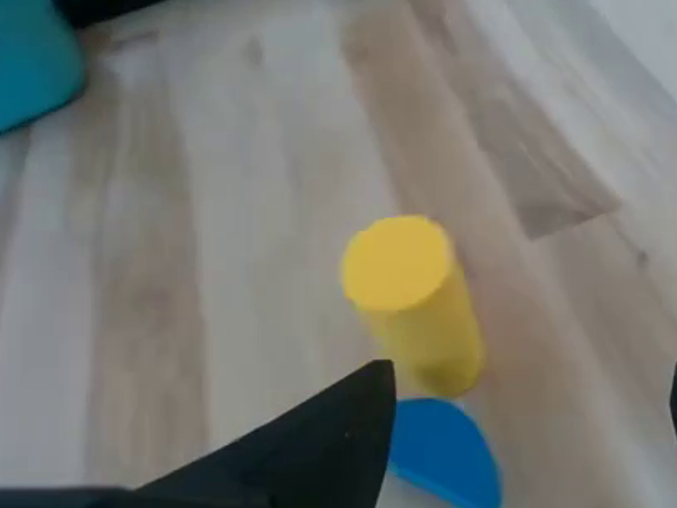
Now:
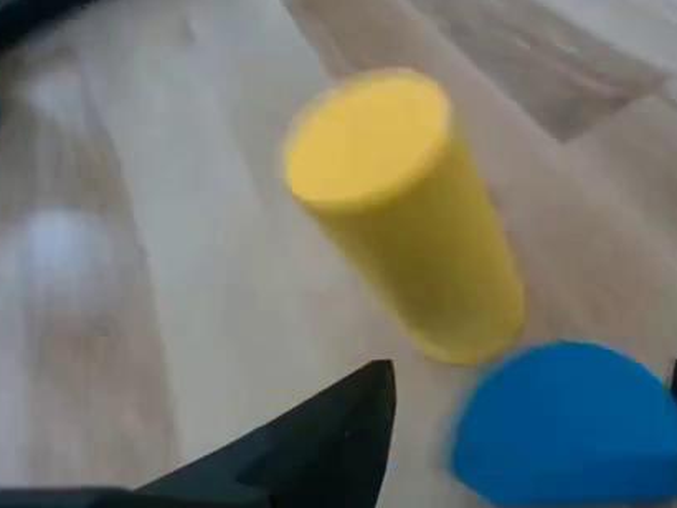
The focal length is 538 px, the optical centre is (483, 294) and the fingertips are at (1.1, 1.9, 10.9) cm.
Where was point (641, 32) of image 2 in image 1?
[614, 161]
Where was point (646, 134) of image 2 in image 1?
[591, 248]
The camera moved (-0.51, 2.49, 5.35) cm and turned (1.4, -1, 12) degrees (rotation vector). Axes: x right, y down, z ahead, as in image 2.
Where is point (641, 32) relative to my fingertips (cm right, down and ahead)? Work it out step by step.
Same point in image 1: (614, 161)
Lens distortion: small
Corrected for the turn = (614, 161) rotated by (-1.4, 1, -12) degrees = (594, 149)
Disparity in y = 149 - 32 = 117 px
Pixels from centre = 149 - 294 = -145 px
Depth = (focal length * move down - pixels from centre * move ahead) / disparity = (538 * 2.49 - (-145) * 5.35) / 117 = (1339.62 - (-775.75)) / 117 = 2115.37 / 117 = 18.1 cm
Right of the camera = (x - centre x) * depth / focal length = (641 - 483) * 18.1 / 538 = 5.3 cm
Down from the camera = (y - centre y) * depth / focal length = (32 - 294) * 18.1 / 538 = -8.8 cm
Offset = (right, down, depth) - fingertips = (5.3, -8.8, 18.1) - (1.1, 1.9, 10.9) = (4.2, -10.7, 7.2) cm
Would closing now pinch that exact spot? no
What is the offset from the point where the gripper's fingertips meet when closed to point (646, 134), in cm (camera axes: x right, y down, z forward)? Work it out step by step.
Same point in image 1: (591, 248)
Lens distortion: small
Corrected for the turn = (591, 248) rotated by (-1.4, 1, -12) degrees = (590, 239)
Disparity in y = 239 - 134 = 105 px
Pixels from centre = 239 - 294 = -55 px
Depth = (focal length * move down - pixels from centre * move ahead) / disparity = (538 * 2.49 - (-55) * 5.35) / 105 = (1339.62 - (-294.25)) / 105 = 1633.87 / 105 = 15.6 cm
Right of the camera = (x - centre x) * depth / focal length = (646 - 483) * 15.6 / 538 = 4.7 cm
Down from the camera = (y - centre y) * depth / focal length = (134 - 294) * 15.6 / 538 = -4.6 cm
Offset = (right, down, depth) - fingertips = (4.7, -4.6, 15.6) - (1.1, 1.9, 10.9) = (3.6, -6.5, 4.7) cm
Would closing now pinch that exact spot? no
